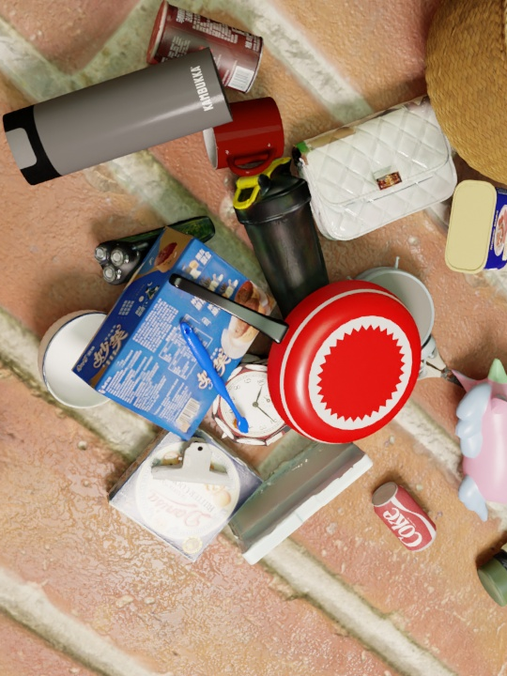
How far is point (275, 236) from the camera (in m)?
1.02
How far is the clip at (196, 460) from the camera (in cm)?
106.6
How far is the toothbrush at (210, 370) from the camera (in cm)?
102.3
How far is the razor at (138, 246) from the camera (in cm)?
103.2
